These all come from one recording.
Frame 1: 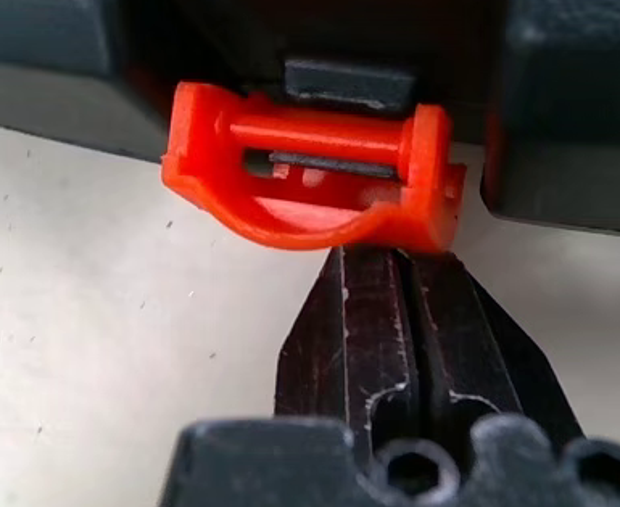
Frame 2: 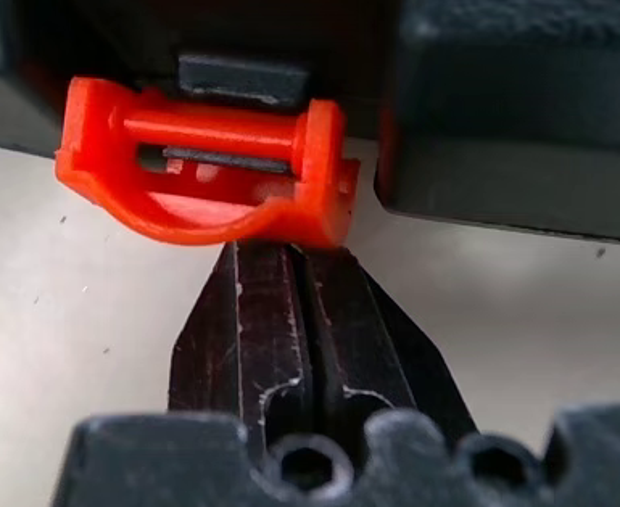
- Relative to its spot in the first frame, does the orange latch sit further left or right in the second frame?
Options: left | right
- left
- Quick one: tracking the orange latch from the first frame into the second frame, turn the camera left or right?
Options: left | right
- left
